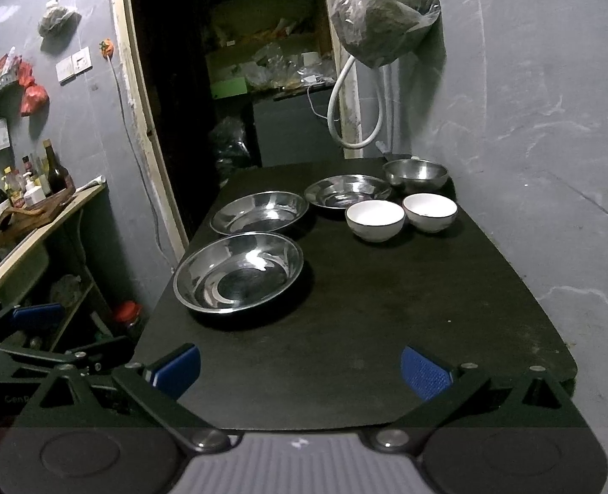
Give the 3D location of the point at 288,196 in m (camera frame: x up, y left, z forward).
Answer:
(0.090, 0.028, 0.561)

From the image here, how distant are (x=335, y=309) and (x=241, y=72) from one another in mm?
2148

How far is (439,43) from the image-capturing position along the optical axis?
0.468 m

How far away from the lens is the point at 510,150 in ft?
1.121

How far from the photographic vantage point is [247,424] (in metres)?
0.229

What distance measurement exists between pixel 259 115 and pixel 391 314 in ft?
4.070

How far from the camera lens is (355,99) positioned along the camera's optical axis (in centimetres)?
95.1

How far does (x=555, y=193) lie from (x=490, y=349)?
188mm

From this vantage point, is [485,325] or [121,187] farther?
[121,187]

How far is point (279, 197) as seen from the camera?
568 millimetres

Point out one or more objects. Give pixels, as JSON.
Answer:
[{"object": "steel bowl", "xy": [416, 174]}]

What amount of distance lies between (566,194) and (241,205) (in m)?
0.510

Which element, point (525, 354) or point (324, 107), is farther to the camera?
point (324, 107)

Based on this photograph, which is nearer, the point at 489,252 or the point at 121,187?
the point at 489,252

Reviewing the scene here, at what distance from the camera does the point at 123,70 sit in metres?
0.853

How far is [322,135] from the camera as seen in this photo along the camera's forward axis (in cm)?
137.5

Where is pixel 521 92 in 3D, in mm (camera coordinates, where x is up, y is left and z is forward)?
(197, -266, 284)

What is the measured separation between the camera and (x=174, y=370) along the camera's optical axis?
0.319ft
